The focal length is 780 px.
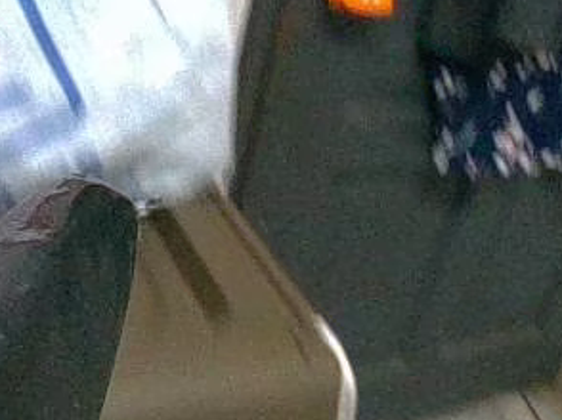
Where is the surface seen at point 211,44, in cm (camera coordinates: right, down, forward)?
(-3.1, -7.3, 34.5)

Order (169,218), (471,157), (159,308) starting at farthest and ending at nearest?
(471,157) > (169,218) > (159,308)

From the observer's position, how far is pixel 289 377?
28.5 centimetres

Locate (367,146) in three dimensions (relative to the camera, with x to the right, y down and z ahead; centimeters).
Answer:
(10.1, -7.3, 89.0)

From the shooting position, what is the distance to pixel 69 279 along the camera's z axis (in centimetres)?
7.9

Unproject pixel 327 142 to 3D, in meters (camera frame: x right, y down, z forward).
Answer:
(0.053, -0.075, 0.858)

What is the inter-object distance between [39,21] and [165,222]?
0.118 meters

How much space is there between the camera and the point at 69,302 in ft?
0.259

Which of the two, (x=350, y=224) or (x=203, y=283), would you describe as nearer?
(x=203, y=283)

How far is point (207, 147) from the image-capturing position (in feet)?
1.166

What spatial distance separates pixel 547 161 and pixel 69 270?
0.979 metres

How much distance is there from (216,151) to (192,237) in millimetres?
41

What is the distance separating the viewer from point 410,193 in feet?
3.157

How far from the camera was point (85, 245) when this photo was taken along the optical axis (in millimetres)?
85

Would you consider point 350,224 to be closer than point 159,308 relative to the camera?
No

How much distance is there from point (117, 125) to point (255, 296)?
0.091 meters

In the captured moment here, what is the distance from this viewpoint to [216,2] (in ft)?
1.153

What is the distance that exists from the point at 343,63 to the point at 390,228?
0.249 metres

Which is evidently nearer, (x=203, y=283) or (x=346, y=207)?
(x=203, y=283)

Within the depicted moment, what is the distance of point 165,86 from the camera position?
0.329 meters

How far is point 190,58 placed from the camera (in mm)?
337

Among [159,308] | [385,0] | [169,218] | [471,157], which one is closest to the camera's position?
[159,308]

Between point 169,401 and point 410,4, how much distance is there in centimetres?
64.7
